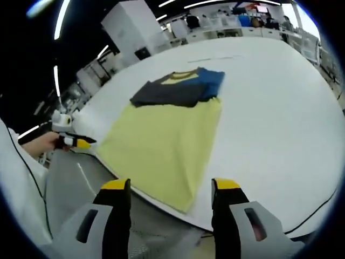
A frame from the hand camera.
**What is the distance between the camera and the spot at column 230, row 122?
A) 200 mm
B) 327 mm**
A

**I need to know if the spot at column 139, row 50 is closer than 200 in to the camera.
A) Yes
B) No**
A

